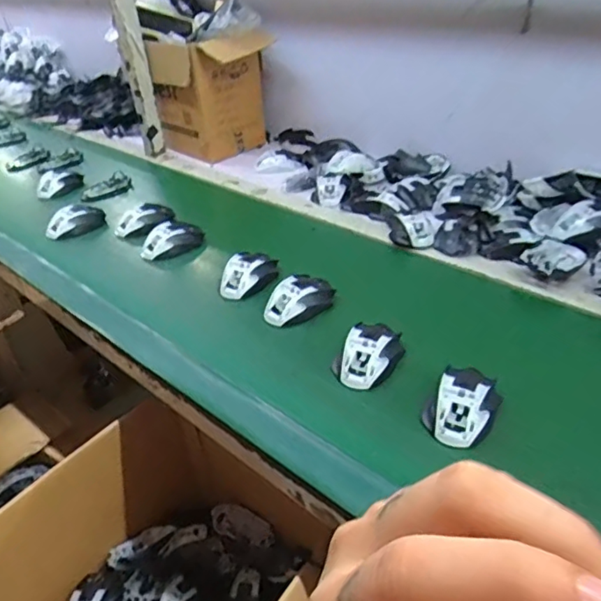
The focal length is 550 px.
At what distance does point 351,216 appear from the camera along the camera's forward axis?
1047 millimetres

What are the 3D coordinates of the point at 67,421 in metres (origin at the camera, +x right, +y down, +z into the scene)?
(-0.470, 0.244, 1.111)

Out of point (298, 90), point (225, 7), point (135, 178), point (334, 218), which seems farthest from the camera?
point (298, 90)

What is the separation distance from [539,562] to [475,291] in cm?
83.8

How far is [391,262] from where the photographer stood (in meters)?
0.984

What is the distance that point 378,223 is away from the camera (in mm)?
1003

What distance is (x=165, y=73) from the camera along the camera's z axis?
1224 mm

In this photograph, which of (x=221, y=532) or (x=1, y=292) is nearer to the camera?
(x=221, y=532)

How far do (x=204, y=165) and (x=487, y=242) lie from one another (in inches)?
27.35

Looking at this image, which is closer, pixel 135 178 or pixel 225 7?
pixel 225 7

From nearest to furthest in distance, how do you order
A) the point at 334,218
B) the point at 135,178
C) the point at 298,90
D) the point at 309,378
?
the point at 309,378, the point at 334,218, the point at 135,178, the point at 298,90

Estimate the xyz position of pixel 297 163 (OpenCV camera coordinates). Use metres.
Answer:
(-0.007, -0.314, 1.267)

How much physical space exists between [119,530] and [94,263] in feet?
1.517

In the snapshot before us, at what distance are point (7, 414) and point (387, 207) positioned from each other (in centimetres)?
87.4

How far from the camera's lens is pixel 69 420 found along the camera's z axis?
3.670 ft

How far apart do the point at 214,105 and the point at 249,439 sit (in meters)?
0.893

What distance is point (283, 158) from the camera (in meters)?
1.261

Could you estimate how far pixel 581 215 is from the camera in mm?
915

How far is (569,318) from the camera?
821mm

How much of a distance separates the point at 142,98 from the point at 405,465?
3.517 feet

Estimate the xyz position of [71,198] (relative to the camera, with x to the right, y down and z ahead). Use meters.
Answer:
(-0.506, -0.226, 1.218)

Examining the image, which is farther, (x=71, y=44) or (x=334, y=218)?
(x=71, y=44)

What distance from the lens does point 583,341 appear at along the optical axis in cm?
82.7
